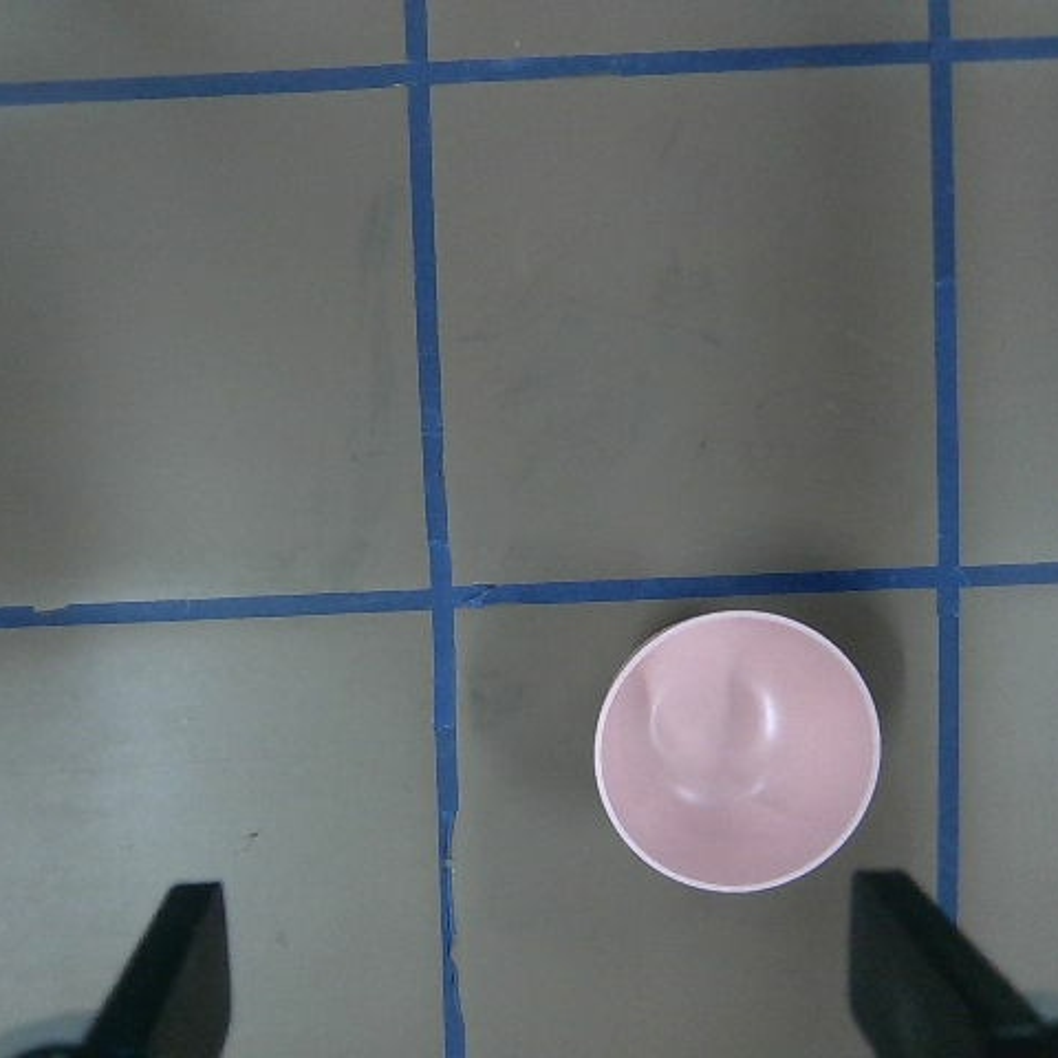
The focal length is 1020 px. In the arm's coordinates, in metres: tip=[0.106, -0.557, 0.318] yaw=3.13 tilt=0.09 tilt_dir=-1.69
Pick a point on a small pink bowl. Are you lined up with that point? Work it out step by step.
Small pink bowl: at (739, 748)
Going straight down, the gripper lands at: (482, 649)
Gap right in the image ≈ 0.119 m
Gap up in the image ≈ -0.049 m
Image right, in the arm's axes = (cos(yaw), sin(yaw)) = (cos(3.13), sin(3.13)) = (-1.000, 0.012)
Image up, in the arm's axes = (-sin(yaw), cos(yaw)) = (-0.012, -1.000)
Move = gap right × image right + gap up × image up = 0.119 × (-1.000, 0.012) + (-0.049) × (-0.012, -1.000) = (-0.118, 0.050) m
New position = tip + move = (0.106, -0.557) + (-0.118, 0.050) = (-0.012, -0.507) m
Length of the move = √((-0.118)² + 0.050²) = 0.128 m
Lined up (within 0.02 m)? 0.128 ≥ 0.02, so no
